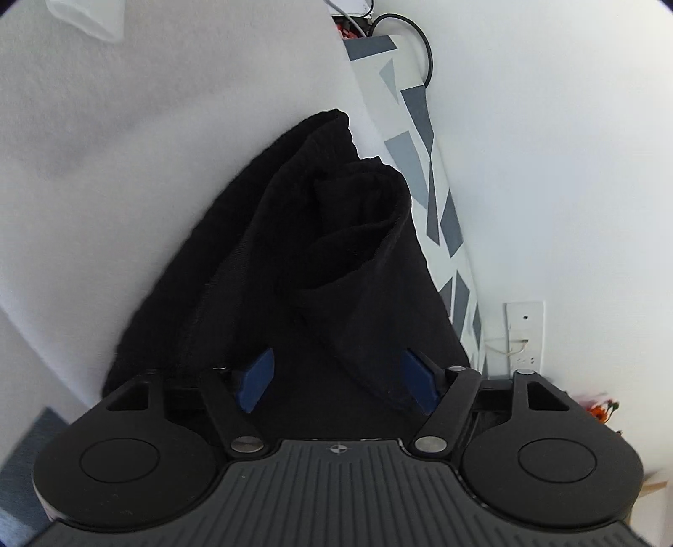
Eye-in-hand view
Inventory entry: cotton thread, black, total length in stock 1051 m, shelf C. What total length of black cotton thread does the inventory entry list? 1051 m
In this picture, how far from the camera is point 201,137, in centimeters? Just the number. 12.1
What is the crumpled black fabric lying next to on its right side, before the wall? It is lying next to a white cloth with grey and blue geometric shapes.
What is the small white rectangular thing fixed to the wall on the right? A wall outlet
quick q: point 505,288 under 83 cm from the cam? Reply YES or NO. YES
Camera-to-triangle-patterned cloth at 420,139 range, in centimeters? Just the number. 39.2
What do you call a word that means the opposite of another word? An antonym
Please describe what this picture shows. A black gripper is held over a crumpled piece of black fabric lying on a pale surface, with a geometric-patterned cloth and a white wall beside it.
